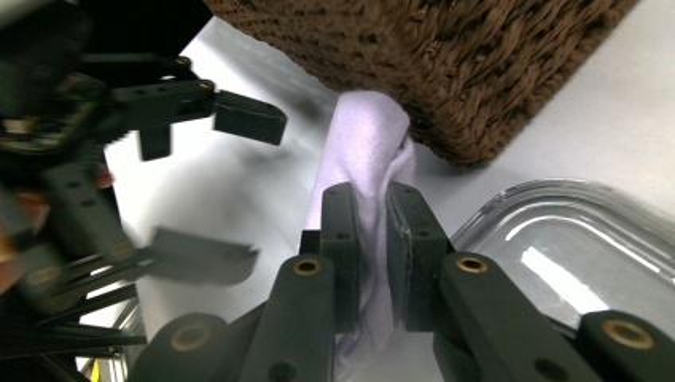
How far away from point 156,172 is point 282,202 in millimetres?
166

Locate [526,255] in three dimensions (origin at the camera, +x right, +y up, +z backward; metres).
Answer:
(0.066, -0.023, -0.120)

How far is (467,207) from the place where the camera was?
139 mm

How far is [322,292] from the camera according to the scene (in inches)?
2.33

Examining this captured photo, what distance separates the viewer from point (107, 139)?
16.1 centimetres

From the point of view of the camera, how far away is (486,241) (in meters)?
0.129

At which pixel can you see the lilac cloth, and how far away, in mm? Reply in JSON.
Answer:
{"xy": [362, 152], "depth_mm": 97}

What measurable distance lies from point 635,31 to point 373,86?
0.103 m

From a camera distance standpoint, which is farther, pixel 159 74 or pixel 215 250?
pixel 159 74

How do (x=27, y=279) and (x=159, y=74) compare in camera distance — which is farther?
(x=159, y=74)

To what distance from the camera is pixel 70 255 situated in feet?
0.394

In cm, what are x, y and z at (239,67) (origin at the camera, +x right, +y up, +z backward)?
(-8.6, 10.8, -30.4)

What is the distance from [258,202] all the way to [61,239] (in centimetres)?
10.2

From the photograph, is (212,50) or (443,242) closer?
(443,242)

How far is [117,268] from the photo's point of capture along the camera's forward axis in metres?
0.120

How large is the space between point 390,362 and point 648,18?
0.537ft

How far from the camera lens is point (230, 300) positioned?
18.7cm

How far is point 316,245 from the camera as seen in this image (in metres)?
0.081
